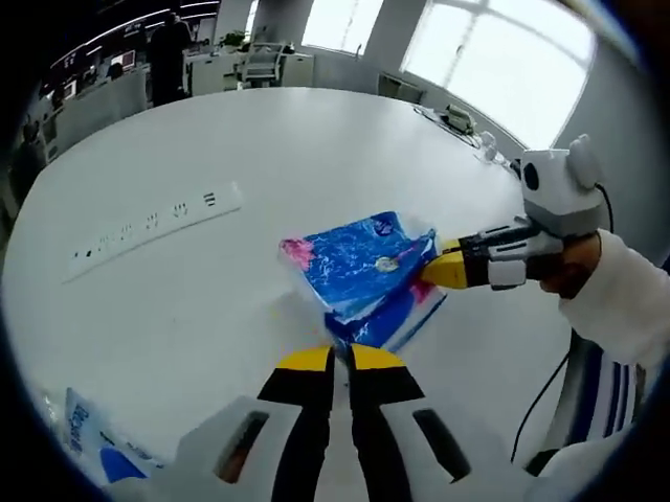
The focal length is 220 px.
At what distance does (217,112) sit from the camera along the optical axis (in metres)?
0.400

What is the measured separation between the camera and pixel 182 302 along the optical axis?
15.8 centimetres

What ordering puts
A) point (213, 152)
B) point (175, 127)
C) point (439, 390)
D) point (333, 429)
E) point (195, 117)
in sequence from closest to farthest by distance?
point (333, 429) → point (439, 390) → point (213, 152) → point (175, 127) → point (195, 117)

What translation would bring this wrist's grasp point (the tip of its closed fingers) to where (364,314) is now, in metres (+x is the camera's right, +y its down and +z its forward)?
(0.017, -0.008, 0.016)

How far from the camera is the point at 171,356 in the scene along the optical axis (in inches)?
4.98

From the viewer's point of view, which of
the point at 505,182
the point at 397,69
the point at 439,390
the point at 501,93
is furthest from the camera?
the point at 397,69

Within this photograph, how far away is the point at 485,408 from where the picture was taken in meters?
0.162

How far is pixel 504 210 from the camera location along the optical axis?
1.592 ft

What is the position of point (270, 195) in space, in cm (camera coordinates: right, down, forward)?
(-9.2, -6.9, 26.8)

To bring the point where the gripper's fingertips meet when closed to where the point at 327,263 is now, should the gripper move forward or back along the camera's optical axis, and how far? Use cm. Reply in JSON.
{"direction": "forward", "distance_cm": 3.9}

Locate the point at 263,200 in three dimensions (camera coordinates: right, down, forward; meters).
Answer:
(-0.098, -0.061, 0.259)

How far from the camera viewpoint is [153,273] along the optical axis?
161mm

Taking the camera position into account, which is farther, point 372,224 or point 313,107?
point 313,107

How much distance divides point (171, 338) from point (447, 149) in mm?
819

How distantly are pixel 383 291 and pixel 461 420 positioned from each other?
0.175 meters

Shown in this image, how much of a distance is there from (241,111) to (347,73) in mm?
846

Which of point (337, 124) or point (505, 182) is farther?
point (505, 182)

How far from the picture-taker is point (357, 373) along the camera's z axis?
8.4cm

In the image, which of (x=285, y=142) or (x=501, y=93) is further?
(x=501, y=93)

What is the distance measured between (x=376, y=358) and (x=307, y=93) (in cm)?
80.4

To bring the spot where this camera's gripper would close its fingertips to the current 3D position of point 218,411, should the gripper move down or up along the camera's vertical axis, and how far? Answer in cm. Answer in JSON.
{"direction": "down", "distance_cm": 7.4}

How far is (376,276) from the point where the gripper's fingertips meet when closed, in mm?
57

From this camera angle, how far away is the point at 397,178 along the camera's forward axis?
1.254ft

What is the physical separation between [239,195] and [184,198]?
0.251 feet

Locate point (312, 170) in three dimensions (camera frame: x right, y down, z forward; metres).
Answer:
(-0.046, -0.120, 0.324)

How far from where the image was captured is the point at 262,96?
0.518m

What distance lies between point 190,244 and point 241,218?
0.067m
